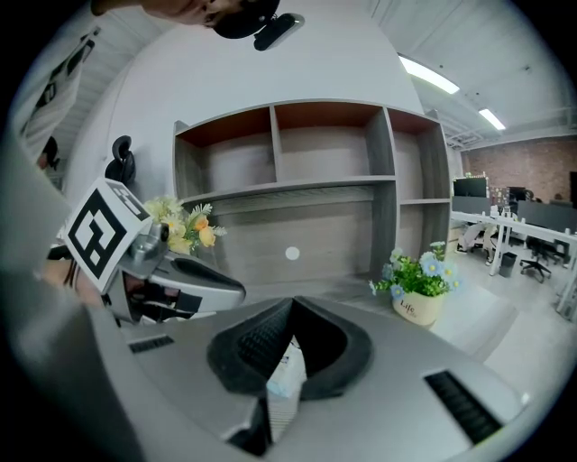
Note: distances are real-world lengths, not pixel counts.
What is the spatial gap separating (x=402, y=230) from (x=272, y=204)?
495mm

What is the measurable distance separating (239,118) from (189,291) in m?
0.411

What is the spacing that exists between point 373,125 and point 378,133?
37mm

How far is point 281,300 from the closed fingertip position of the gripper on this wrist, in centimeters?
0.6

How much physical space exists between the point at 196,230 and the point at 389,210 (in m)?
0.467

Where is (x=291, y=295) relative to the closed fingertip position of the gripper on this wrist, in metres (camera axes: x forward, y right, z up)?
(0.301, 0.002, -0.150)

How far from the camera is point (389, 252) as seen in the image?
35.2cm

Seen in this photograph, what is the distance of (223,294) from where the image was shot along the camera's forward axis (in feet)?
0.411

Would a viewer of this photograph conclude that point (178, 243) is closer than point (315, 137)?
Yes

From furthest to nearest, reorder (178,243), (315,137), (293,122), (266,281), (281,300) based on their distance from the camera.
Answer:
(266,281)
(315,137)
(293,122)
(178,243)
(281,300)

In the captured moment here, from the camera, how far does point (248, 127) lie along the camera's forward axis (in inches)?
13.71

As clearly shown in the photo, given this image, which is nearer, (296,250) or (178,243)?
(178,243)

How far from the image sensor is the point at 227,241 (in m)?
0.474

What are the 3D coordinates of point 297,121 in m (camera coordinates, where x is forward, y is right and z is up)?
(0.347, 0.012, 0.332)

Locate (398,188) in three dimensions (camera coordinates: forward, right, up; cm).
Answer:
(29.3, 27.0, 11.1)

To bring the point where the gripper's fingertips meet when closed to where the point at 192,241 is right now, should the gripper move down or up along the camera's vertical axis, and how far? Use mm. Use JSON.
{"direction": "up", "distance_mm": 34}

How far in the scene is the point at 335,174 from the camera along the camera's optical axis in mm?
417

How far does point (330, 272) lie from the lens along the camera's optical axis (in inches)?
18.93

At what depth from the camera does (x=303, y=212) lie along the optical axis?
442mm

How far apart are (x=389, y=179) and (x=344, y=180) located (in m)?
0.122

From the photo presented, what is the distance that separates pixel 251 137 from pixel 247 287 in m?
0.536

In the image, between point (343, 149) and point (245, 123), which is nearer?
point (245, 123)

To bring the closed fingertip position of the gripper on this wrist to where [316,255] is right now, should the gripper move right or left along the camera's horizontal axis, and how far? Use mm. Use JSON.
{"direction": "right", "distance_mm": 90}

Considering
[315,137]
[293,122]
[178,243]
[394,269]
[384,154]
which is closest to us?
[178,243]

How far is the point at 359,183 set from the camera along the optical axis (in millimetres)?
355

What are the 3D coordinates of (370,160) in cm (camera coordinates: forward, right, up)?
(38.6, 25.6, 23.4)

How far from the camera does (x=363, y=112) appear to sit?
29.2 centimetres
